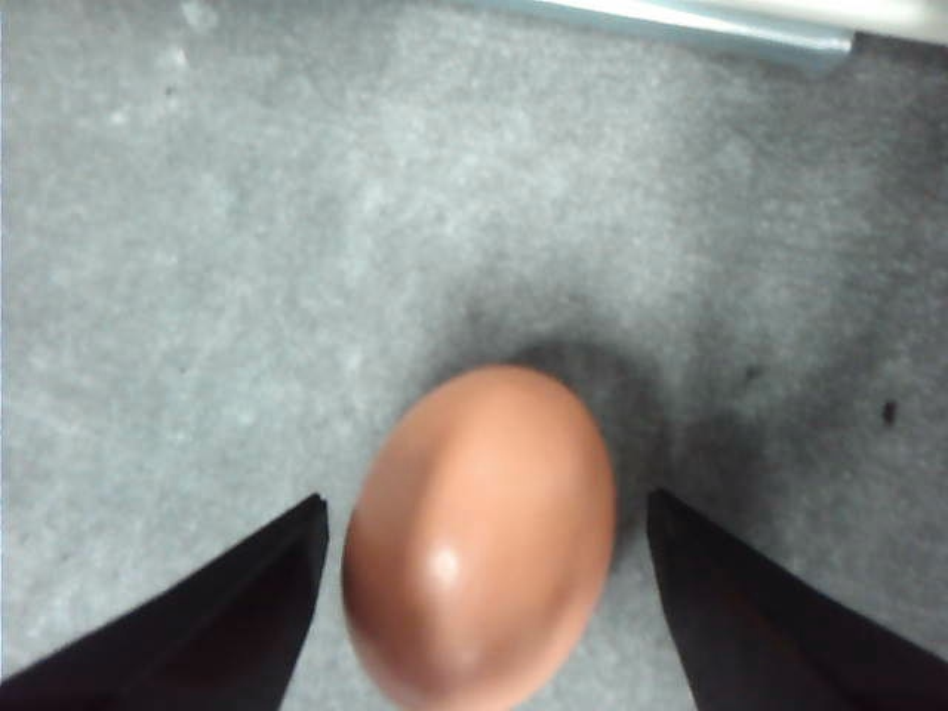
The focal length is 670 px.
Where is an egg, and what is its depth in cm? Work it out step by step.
Position in the image: (482, 532)
Opposite edges: (347, 538), (613, 538)
Apparent size = 613 - 347 = 266 px
Physical size: about 4.3 cm
Depth = focal length * physical size / apparent size = 670 * 4.3 / 266 = 10.8 cm
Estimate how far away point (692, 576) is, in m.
0.10
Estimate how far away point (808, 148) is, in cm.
12.7
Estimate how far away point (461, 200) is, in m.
0.14
